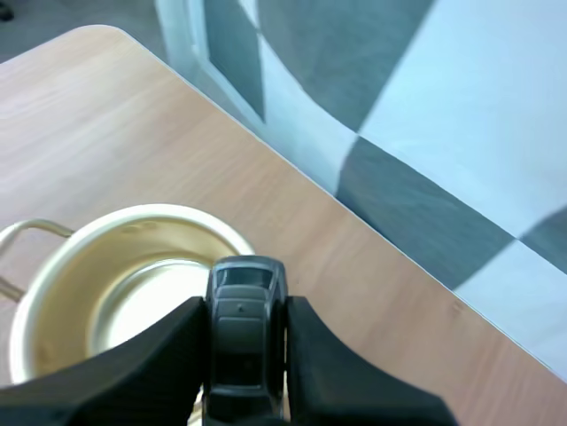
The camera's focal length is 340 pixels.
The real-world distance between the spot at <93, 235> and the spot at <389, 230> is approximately 262 millimeters.
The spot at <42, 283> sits 230 millimeters from the camera.
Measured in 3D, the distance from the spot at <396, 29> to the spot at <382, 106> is 57 millimeters.
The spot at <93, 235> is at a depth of 251 millimeters.
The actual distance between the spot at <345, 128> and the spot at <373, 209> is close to 85 millimeters.
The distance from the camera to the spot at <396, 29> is 245 millimeters.
